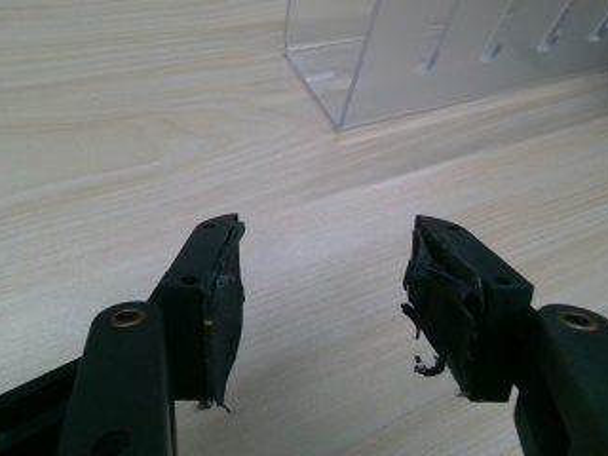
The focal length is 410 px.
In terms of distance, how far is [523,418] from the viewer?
73mm

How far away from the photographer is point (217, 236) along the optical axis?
0.297 feet

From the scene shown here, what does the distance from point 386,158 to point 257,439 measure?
132 mm

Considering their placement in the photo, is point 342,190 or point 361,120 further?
point 361,120

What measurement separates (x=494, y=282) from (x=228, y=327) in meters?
0.052

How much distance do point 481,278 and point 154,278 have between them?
11.0cm

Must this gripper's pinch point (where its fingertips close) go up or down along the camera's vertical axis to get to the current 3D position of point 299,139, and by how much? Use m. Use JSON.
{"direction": "up", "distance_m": 0.049}

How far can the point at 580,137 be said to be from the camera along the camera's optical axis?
0.227 metres

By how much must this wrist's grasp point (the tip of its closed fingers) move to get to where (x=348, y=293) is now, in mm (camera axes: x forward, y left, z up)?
(40, -10, -17)

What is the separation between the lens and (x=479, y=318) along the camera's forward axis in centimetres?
7.6

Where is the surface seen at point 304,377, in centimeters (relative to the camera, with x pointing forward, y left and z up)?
(13.5, 0.0, -4.9)

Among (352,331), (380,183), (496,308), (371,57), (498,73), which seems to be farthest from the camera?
(498,73)

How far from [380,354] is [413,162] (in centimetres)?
9.6

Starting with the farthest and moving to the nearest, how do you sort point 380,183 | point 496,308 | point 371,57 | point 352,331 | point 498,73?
1. point 498,73
2. point 380,183
3. point 371,57
4. point 352,331
5. point 496,308

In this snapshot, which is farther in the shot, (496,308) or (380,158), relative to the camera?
(380,158)

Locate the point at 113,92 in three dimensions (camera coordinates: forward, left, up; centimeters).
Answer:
(19.2, 9.1, 6.4)

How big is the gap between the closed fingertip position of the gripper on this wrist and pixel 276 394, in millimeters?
51

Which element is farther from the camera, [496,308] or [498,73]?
[498,73]

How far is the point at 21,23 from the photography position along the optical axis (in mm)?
210

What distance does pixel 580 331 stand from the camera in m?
0.066

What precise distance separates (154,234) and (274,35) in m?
0.146

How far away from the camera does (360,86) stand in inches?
7.01

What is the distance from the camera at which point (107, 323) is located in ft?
0.216

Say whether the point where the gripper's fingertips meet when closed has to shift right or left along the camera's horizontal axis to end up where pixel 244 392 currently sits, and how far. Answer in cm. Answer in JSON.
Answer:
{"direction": "left", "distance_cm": 2.5}

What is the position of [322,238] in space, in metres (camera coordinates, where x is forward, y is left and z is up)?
(0.165, -0.007, -0.004)

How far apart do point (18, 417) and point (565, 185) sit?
229 mm

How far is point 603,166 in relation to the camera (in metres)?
0.216
